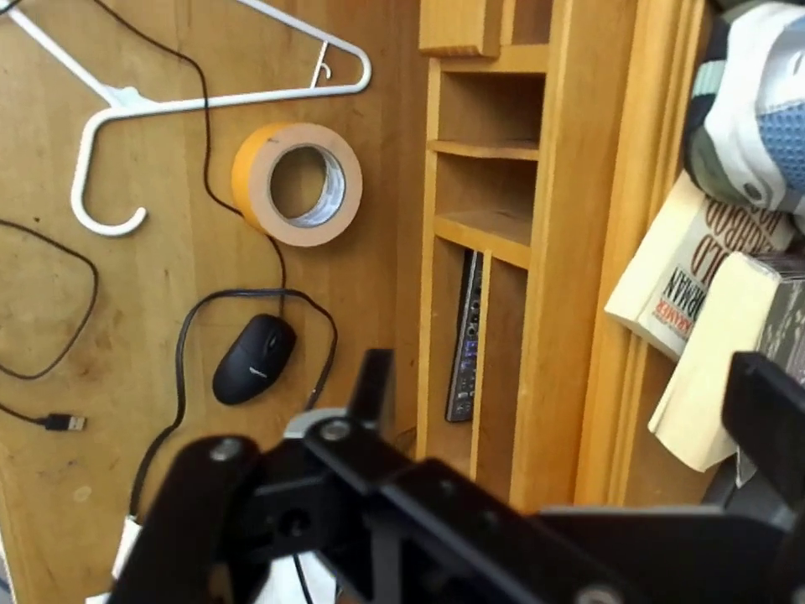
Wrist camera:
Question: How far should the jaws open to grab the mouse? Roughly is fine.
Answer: approximately 6 centimetres

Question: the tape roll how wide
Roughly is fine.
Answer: approximately 12 centimetres

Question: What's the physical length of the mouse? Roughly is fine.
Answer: approximately 11 centimetres

